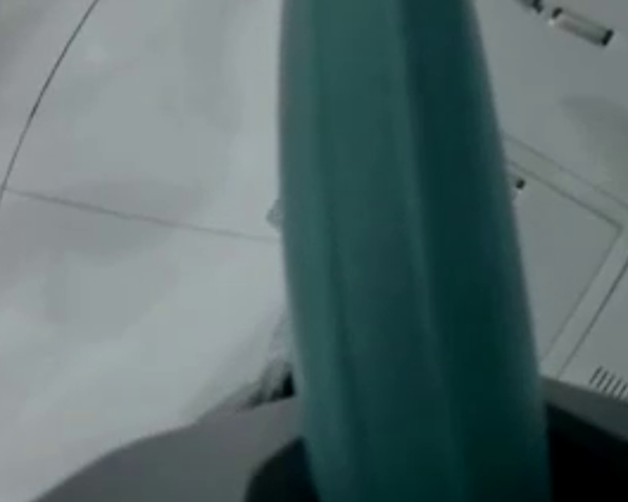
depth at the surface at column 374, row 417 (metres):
0.062
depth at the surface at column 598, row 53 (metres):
0.356
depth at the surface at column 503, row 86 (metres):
0.433
